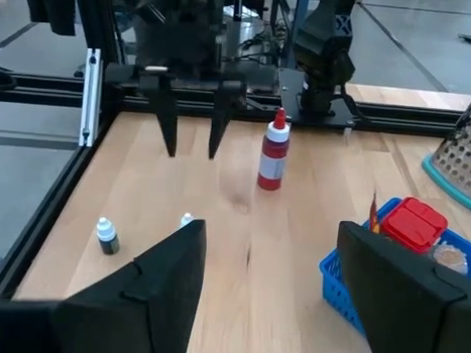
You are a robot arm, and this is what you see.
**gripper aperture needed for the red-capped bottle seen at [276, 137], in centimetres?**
about 3.1 centimetres

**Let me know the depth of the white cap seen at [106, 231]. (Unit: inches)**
about 13.5 inches

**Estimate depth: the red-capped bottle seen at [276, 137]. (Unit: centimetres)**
about 40.7 centimetres

